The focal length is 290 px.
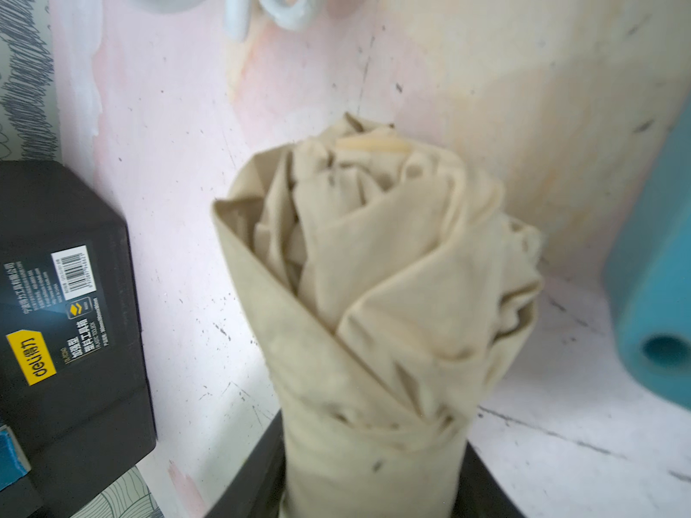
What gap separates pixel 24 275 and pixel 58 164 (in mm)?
144

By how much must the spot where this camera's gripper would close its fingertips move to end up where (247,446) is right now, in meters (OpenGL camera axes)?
(-0.083, -0.090, -0.142)

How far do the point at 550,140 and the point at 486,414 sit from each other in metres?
0.086

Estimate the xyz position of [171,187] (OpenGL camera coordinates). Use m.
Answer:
(-0.111, 0.043, -0.191)

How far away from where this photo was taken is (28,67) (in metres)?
0.270

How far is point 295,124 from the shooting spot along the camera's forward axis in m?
0.116

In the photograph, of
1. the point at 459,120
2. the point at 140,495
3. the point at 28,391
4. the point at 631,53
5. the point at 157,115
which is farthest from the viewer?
the point at 140,495

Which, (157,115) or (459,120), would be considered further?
(157,115)

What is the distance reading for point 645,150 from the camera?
0.059 m

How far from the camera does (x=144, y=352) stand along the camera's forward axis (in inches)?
13.09

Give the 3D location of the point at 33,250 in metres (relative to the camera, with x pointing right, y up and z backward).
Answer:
(-0.212, 0.006, -0.207)

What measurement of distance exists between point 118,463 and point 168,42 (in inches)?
17.16

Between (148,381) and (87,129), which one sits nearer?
(87,129)

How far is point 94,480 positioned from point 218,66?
0.439 meters

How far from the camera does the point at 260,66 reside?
118 mm

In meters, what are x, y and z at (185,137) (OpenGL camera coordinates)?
(-0.089, 0.063, -0.165)

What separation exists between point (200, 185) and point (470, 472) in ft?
0.571

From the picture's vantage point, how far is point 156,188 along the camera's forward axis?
203mm

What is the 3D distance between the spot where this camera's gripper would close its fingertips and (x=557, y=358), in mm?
63

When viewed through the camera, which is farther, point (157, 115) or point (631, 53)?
point (157, 115)

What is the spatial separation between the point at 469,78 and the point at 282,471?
0.108m

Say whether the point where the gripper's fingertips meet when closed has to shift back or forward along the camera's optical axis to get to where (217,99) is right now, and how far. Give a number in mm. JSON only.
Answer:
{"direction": "forward", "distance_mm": 44}

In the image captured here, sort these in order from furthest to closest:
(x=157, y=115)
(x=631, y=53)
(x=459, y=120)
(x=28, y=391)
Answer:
(x=28, y=391) → (x=157, y=115) → (x=459, y=120) → (x=631, y=53)

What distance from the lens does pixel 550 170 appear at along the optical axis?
0.071 meters

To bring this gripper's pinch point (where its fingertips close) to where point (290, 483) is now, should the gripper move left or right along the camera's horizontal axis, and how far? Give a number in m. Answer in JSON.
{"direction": "left", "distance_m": 0.018}

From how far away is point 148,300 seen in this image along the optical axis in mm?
274

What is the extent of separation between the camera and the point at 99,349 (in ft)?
0.913
